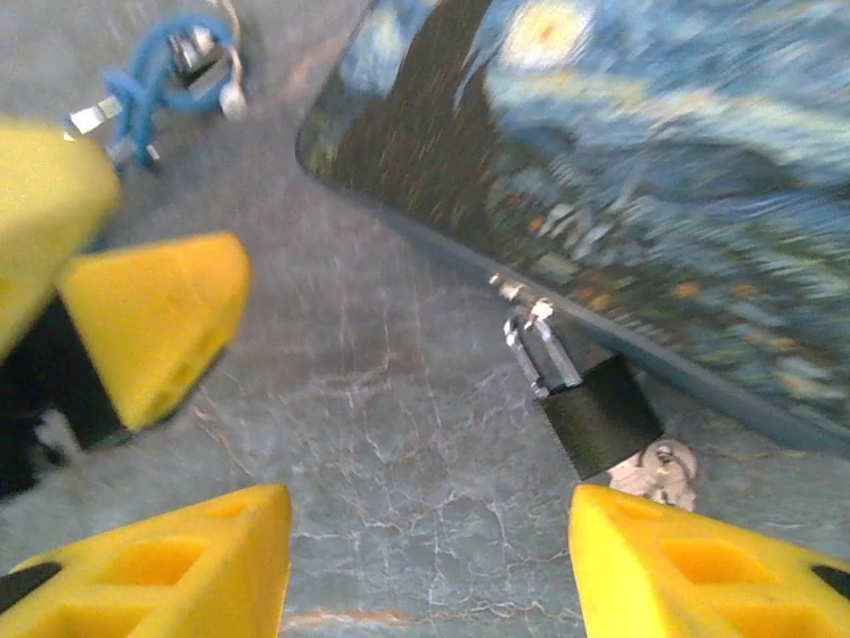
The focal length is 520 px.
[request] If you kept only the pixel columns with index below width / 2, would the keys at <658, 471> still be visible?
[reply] no
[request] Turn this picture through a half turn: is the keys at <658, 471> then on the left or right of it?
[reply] left
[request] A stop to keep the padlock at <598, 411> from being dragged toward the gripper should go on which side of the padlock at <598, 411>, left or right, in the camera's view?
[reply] left
